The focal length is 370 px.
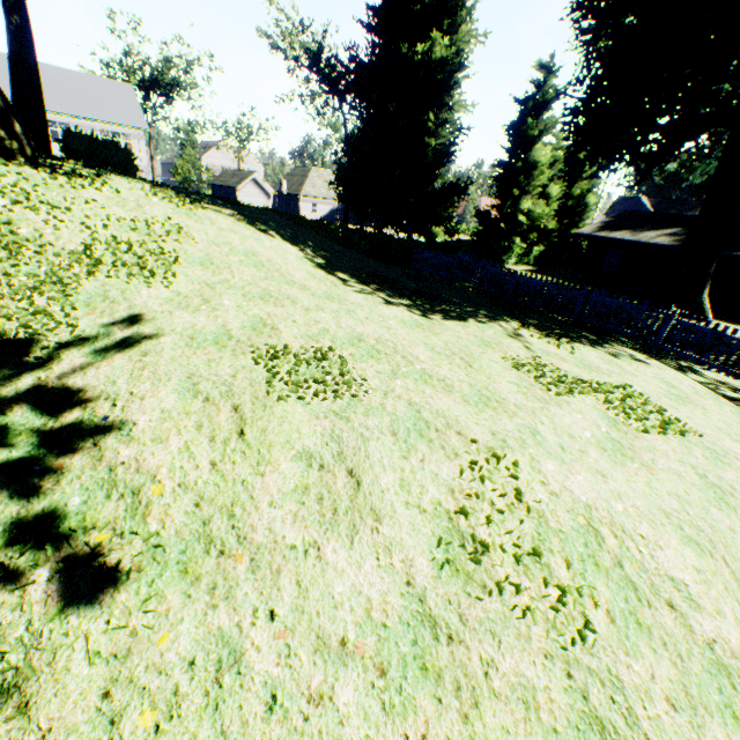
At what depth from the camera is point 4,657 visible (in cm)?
230

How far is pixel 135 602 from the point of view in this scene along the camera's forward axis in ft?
8.61

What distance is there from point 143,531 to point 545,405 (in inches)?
207

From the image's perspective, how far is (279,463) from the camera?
142 inches

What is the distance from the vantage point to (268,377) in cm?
433

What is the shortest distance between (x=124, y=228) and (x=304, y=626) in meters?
7.69

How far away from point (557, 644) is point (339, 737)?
1.91m

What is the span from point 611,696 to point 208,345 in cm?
534

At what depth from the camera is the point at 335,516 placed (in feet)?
10.9

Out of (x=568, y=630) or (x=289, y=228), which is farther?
(x=289, y=228)

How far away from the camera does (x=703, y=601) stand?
3734mm

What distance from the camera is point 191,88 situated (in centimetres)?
5400

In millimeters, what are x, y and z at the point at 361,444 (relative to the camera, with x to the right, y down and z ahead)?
(-91, 783, 3887)

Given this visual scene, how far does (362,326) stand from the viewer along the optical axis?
22.1 feet

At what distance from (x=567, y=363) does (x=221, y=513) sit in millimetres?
7163

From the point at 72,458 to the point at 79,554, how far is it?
37.9 inches

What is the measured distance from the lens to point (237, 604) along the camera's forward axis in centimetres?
277

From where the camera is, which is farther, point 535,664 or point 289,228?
point 289,228

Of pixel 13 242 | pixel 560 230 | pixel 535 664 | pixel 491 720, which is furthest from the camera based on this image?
pixel 560 230

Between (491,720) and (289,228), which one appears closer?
(491,720)

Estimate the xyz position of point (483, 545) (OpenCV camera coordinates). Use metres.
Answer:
(1.04, 1.60, 3.38)

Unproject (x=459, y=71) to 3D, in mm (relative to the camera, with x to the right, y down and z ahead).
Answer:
(7232, -24121, 29859)

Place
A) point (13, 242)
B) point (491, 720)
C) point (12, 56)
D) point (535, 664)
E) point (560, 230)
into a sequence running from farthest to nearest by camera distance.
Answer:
point (560, 230), point (12, 56), point (13, 242), point (535, 664), point (491, 720)
